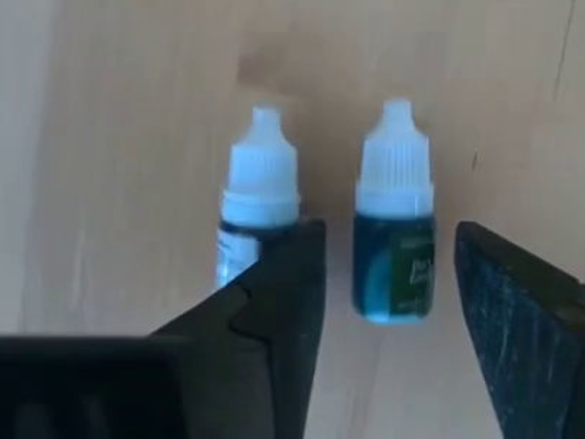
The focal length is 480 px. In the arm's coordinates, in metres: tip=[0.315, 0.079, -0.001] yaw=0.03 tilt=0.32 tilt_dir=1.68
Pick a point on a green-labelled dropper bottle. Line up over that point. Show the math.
Green-labelled dropper bottle: at (392, 236)
Spot straight below the gripper: (389, 258)
Error right in the picture ~ 0.000 m
Error up in the picture ~ 0.007 m
Picture right, in the arm's axes = (cos(yaw), sin(yaw)) = (cos(0.03), sin(0.03)) = (1.000, 0.030)
Picture up, in the arm's axes = (-sin(yaw), cos(yaw)) = (-0.030, 1.000)
Move = error right * picture right + error up * picture up = 0.000 * (1.000, 0.030) + 0.007 * (-0.030, 1.000) = (0.000, 0.007) m
Target = tip + move = (0.315, 0.079) + (0.000, 0.007) = (0.315, 0.086) m
Length of the move = sqrt(0.000**2 + 0.007**2) = 0.007 m
Lined up before the move (within 0.02 m)? 0.007 < 0.02, so yes
